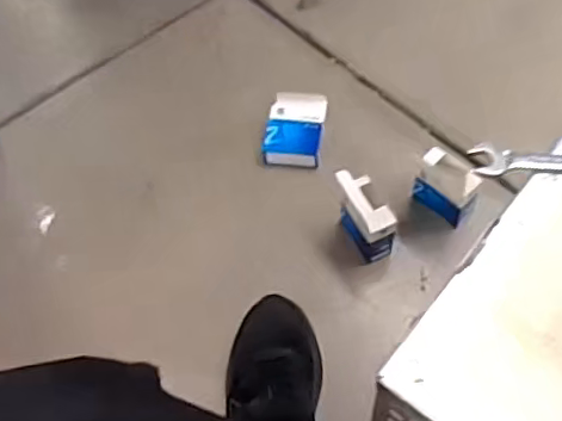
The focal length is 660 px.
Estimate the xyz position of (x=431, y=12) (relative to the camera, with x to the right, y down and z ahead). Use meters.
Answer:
(0.271, -0.357, 1.165)

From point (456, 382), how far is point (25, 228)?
789 mm

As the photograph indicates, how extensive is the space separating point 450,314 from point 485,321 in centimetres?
1.9

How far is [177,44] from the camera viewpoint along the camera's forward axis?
44.24 inches

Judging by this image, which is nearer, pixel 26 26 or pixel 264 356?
pixel 264 356

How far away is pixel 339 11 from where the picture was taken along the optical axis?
45.80 inches

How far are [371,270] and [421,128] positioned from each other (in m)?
0.266

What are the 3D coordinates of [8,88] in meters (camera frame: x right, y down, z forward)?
(-0.522, -0.235, 1.304)

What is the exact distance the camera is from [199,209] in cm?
97.5

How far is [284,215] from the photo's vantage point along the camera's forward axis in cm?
96.8

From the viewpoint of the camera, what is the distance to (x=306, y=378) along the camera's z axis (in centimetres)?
76.6

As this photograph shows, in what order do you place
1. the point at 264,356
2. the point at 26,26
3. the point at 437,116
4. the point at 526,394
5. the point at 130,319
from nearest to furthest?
the point at 526,394 < the point at 264,356 < the point at 130,319 < the point at 437,116 < the point at 26,26

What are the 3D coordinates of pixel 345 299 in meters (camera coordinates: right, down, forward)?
(0.085, 0.117, 0.871)

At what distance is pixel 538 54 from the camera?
1.043 meters

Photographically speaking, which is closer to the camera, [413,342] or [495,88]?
[413,342]

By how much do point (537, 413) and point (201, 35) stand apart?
0.927m

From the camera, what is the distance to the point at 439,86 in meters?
1.065

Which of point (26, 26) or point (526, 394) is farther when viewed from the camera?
point (26, 26)

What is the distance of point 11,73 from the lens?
1.327m

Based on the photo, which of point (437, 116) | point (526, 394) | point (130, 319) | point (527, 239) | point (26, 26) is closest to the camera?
point (526, 394)

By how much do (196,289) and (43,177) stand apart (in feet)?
0.983

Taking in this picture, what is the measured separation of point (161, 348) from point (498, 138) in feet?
1.968

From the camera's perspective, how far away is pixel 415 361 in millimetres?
364
